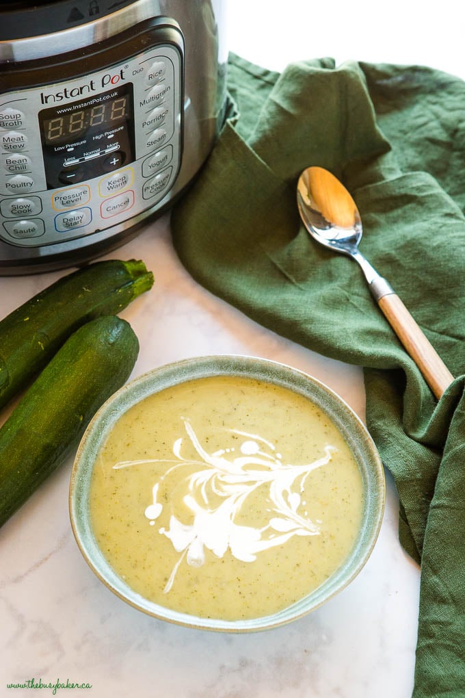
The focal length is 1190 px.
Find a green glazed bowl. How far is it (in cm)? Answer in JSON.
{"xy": [237, 369], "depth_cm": 71.7}
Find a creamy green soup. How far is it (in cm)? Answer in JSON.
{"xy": [226, 497], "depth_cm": 67.2}
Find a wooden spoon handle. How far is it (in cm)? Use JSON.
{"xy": [417, 343], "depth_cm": 74.9}
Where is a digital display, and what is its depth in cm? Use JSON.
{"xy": [87, 135], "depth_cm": 68.9}
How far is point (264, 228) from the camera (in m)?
0.827
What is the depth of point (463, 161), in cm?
85.6
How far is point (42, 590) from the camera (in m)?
0.670
